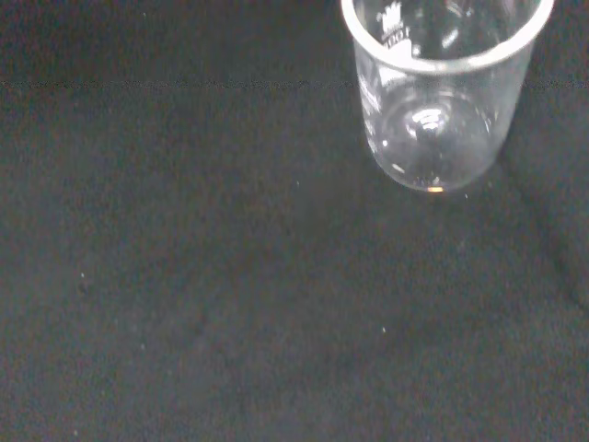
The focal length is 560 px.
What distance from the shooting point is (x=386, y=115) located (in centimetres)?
17.2

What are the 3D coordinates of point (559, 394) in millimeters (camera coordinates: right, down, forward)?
(80, 53, 173)

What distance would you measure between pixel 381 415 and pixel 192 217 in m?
0.10

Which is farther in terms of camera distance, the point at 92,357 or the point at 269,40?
the point at 269,40

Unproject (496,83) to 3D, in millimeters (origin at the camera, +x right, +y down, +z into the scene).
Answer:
(53, -37, 151)

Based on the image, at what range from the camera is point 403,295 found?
0.19 metres

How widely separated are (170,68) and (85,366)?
130 millimetres

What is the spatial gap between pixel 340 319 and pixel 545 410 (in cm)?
6.9

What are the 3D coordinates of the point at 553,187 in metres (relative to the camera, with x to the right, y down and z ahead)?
(0.090, -0.012, 0.199)

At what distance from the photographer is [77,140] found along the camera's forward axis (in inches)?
9.63

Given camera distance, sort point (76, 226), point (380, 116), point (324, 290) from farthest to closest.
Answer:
point (76, 226) → point (324, 290) → point (380, 116)

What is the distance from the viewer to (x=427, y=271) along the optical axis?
7.69 inches

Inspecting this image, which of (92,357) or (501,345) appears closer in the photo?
(501,345)

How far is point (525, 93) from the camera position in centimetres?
21.5

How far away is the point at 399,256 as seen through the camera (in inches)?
7.84

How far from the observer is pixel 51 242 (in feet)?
0.75

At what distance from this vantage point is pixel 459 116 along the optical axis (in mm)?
163

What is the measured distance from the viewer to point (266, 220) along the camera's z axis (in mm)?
214

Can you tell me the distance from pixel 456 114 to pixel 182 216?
11.2 cm

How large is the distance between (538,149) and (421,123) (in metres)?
0.06

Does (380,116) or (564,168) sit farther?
(564,168)

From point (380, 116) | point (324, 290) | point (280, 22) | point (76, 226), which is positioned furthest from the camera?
point (280, 22)

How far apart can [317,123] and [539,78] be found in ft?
0.28
